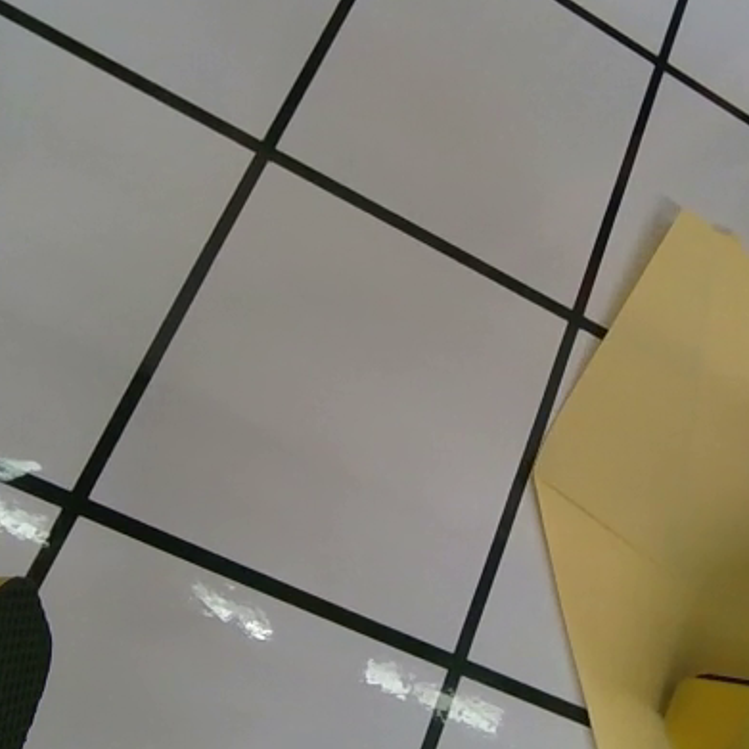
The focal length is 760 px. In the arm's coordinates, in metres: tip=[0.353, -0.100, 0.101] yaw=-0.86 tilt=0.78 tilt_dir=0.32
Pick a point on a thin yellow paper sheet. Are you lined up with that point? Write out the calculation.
Thin yellow paper sheet: at (713, 441)
Where the gripper would land, going straight down: (271, 576)
Gap right in the picture ~ 0.131 m
Gap up in the picture ~ 0.036 m
Picture right, in the arm's axes = (cos(yaw), sin(yaw)) = (cos(-0.86), sin(-0.86)) = (0.652, -0.758)
Picture up, in the arm's axes = (-sin(yaw), cos(yaw)) = (0.758, 0.652)
Move = gap right * picture right + gap up * picture up = 0.131 * (0.652, -0.758) + 0.036 * (0.758, 0.652) = (0.113, -0.076) m
Target = tip + move = (0.353, -0.100) + (0.113, -0.076) = (0.466, -0.176) m
Length of the move = sqrt(0.113**2 + (-0.076)**2) = 0.136 m
Lined up (within 0.02 m)? 0.136 >= 0.02, so no
